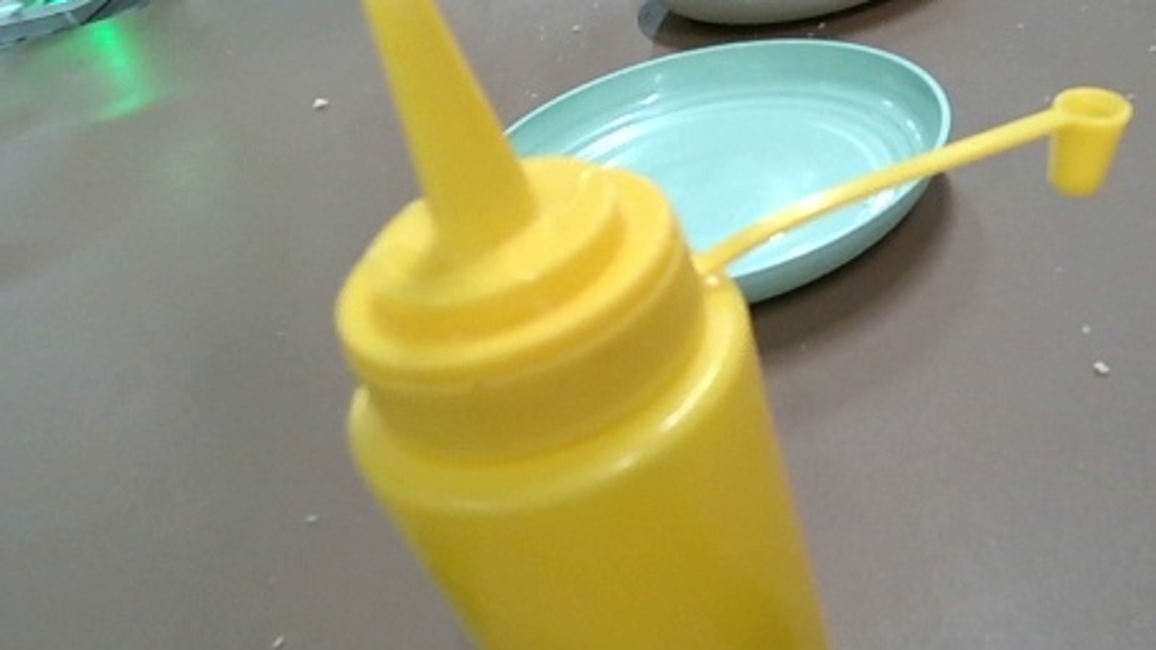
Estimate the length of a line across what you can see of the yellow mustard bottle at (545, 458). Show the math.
Actual size ≈ 4.2 cm
Edge pixels: (380, 500), (765, 404)
Size in the image = √((765 - 380)² + (500 - 404)²) = 397 px
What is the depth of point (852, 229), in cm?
31.6
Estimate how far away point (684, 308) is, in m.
0.102
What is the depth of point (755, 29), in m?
0.548
